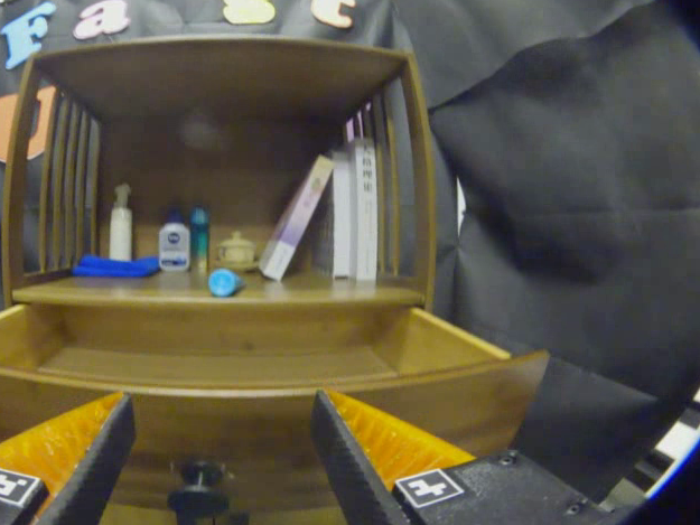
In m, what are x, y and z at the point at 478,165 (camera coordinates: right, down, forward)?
(0.406, -0.316, 0.994)

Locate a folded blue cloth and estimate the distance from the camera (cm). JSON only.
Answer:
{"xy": [115, 266], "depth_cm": 51.2}

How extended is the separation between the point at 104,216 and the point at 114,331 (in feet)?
1.114

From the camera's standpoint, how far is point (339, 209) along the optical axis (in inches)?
24.17

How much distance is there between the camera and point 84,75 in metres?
0.363

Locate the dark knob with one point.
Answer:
(199, 479)

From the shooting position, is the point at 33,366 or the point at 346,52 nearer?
the point at 33,366

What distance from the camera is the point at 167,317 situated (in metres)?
0.450

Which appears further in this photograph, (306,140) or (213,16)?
(213,16)

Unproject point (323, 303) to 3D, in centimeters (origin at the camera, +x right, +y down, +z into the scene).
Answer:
(-3.0, 5.5, 42.2)

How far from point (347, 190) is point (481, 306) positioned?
0.654m

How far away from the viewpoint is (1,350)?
0.786ft

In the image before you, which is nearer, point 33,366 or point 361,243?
point 33,366

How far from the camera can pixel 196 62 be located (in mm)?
411

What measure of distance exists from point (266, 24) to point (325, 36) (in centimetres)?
22.7

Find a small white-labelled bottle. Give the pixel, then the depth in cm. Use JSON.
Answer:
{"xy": [174, 245], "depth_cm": 63.6}

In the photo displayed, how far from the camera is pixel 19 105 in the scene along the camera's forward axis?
0.866 feet

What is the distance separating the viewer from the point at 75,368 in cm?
34.1

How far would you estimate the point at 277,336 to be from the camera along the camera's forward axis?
508mm

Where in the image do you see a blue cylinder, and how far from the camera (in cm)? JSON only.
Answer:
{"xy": [223, 282], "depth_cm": 41.2}

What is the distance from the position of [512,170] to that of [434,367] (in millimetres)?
732
